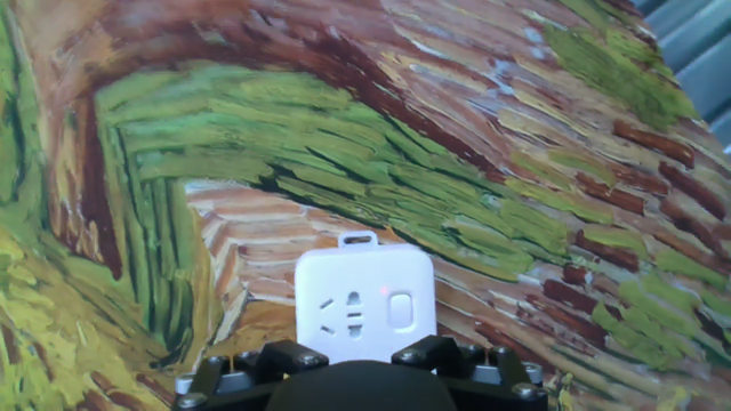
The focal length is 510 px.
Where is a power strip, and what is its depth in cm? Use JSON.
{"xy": [363, 281], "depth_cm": 25.9}
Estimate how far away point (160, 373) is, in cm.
27.9
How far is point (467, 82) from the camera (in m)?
0.293
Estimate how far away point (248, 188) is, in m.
0.279
